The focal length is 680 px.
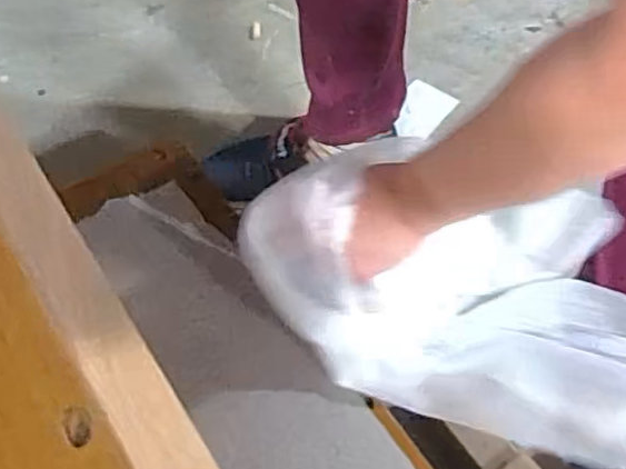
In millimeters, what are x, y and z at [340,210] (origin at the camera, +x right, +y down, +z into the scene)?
(19, -16, 460)

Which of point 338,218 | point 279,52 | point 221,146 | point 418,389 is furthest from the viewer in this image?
point 279,52

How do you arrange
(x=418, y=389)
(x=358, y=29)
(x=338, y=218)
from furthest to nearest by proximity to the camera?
(x=358, y=29) → (x=418, y=389) → (x=338, y=218)

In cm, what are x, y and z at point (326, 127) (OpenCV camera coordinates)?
(1.6, -11.9, 76.1)

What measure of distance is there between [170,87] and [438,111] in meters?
0.37

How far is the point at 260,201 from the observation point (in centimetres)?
50.3

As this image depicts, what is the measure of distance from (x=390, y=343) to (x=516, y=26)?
656mm

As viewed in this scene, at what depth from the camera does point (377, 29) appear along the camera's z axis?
64.5cm

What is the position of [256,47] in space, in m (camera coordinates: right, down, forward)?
(-0.079, -0.267, 0.991)

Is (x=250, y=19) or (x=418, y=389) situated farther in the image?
(x=250, y=19)

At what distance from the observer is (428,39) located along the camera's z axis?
38.63 inches

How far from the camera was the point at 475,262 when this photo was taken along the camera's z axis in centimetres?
49.7

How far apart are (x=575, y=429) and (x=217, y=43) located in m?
0.75

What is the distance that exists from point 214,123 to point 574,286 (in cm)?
54.4

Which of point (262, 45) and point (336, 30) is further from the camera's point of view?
point (262, 45)

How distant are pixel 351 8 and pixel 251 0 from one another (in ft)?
1.52

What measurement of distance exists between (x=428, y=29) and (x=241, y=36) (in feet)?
0.89

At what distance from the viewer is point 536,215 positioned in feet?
1.62

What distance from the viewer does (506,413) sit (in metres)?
0.50

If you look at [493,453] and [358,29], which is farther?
[358,29]

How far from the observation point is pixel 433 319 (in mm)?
520

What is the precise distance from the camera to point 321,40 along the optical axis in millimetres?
682

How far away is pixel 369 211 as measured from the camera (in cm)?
45.5
